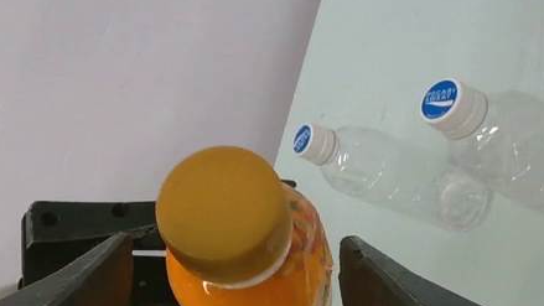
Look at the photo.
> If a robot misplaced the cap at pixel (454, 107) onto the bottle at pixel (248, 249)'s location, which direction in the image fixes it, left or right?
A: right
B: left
A
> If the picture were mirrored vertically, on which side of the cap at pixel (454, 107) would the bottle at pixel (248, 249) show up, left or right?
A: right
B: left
B
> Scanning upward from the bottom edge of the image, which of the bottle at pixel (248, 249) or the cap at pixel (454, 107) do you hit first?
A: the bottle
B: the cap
A
